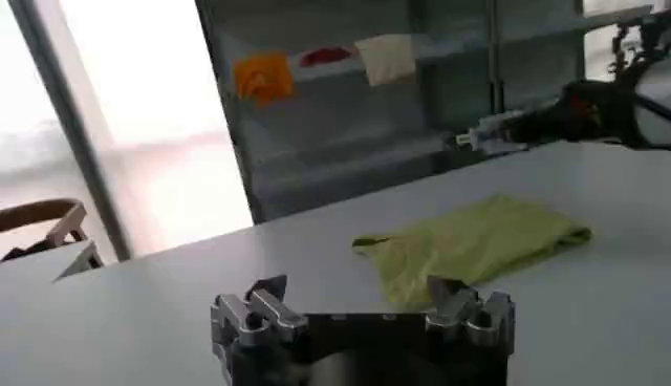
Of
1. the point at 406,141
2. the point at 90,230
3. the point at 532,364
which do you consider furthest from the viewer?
the point at 90,230

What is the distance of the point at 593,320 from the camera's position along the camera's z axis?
31.5 centimetres

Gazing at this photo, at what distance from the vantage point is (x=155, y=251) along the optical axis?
1.757 m

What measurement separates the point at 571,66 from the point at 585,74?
13.2cm

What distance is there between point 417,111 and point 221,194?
1064mm

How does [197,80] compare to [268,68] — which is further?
[197,80]

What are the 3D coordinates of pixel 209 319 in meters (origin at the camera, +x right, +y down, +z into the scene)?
(-0.158, 0.151, 0.427)

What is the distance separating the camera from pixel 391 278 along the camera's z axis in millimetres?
436

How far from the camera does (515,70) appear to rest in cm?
173.9

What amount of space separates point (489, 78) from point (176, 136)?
4.513 ft

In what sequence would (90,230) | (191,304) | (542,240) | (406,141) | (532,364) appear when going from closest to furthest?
(532,364), (542,240), (191,304), (406,141), (90,230)

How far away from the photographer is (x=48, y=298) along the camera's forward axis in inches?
22.05

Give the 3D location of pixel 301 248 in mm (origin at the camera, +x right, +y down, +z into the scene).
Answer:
(-57, 83, 565)

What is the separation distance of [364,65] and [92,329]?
108.1 centimetres

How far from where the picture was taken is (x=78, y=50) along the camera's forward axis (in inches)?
57.64

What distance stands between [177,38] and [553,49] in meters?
1.859

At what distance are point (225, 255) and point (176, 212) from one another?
129.5 centimetres

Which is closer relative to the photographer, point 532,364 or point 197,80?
point 532,364

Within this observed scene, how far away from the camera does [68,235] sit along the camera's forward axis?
4.392ft

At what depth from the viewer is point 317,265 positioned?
504mm

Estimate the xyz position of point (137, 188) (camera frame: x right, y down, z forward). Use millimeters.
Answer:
(-961, -43, 1662)

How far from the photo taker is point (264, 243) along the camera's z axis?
0.608 metres
